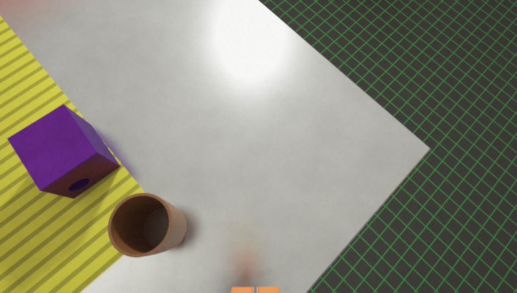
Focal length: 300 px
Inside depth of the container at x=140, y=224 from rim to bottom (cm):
8cm
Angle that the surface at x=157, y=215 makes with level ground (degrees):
0°
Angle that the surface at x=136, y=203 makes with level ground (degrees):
89°
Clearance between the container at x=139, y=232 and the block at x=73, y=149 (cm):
6cm
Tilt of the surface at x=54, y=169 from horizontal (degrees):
0°
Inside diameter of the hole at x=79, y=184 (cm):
2cm
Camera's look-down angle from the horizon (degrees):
72°
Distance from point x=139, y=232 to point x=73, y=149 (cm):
11cm
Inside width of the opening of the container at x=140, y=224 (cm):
5cm
